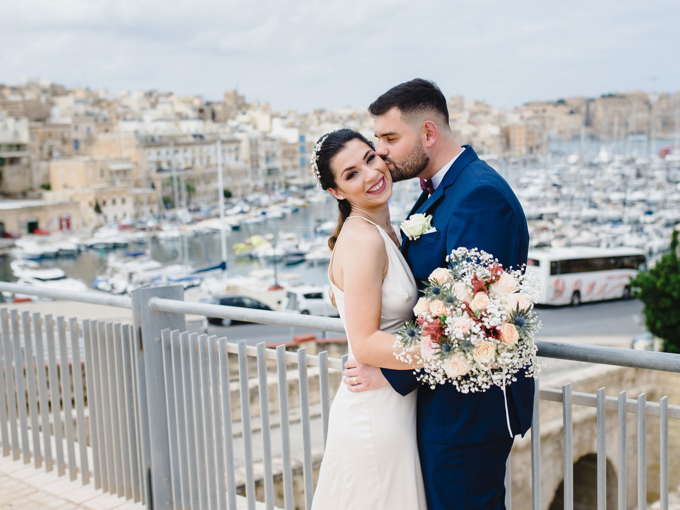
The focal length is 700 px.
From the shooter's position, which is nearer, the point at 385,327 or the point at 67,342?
the point at 385,327

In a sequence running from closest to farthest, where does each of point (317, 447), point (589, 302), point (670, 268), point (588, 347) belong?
point (588, 347) < point (317, 447) < point (670, 268) < point (589, 302)

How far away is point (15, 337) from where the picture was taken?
11.2 feet

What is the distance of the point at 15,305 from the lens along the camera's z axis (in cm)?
3557

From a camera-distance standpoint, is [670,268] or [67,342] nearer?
[67,342]

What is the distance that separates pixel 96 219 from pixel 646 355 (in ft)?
249

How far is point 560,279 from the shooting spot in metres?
33.9

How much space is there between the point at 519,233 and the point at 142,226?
2924 inches

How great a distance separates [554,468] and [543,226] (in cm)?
4486

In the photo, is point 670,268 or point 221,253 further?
point 221,253

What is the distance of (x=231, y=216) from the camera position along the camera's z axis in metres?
77.0

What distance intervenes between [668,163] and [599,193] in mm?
11521

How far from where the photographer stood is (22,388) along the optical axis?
3.40 m

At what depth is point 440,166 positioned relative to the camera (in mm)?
1802

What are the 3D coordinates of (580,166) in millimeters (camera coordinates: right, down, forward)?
(23303, -8545, 68044)

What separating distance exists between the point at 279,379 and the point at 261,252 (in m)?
59.3

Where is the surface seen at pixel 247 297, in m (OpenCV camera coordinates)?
(-4.85, 2.24, 37.06)

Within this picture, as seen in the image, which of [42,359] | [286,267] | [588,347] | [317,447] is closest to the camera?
[588,347]

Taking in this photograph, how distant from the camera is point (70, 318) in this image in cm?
315

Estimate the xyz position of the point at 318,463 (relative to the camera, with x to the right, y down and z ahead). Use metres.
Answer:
(-0.27, 2.58, 8.71)

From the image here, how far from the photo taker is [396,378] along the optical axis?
1715 millimetres

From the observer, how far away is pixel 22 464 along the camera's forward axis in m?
3.52

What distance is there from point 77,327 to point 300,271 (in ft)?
175
